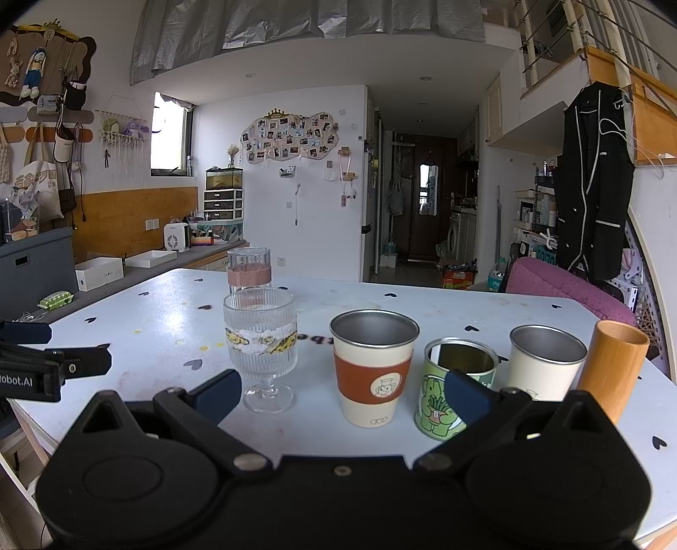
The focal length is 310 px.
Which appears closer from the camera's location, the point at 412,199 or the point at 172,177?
the point at 172,177

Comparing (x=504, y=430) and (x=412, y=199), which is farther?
(x=412, y=199)

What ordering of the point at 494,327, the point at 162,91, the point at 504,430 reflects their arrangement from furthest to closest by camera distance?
the point at 162,91, the point at 494,327, the point at 504,430

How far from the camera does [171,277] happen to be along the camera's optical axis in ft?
2.550

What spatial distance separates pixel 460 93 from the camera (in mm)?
2158

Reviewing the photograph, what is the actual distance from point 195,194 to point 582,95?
10.002 ft

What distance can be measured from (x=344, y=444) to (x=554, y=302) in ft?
2.180

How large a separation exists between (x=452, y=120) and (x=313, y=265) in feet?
7.603

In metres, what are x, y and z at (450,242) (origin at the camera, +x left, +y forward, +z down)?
(-1.369, 3.921, -0.674)

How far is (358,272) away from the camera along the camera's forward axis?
2702 millimetres

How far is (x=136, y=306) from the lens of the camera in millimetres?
566

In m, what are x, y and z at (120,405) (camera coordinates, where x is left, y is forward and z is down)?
(0.061, 0.065, 0.030)

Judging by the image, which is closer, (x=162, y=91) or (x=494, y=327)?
(x=494, y=327)

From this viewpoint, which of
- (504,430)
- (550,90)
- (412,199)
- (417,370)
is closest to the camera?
(504,430)

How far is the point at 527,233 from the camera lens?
144.1 centimetres

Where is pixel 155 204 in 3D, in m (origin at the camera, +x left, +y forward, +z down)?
(1.578, 2.201, -0.738)

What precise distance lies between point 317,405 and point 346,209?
238.5cm

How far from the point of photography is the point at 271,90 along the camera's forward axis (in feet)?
7.570

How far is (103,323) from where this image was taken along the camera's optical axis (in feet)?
1.566

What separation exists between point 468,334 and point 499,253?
82.00 inches

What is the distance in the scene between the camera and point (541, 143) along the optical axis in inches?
62.98

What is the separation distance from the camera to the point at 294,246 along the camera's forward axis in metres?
2.735

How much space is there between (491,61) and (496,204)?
112.9cm
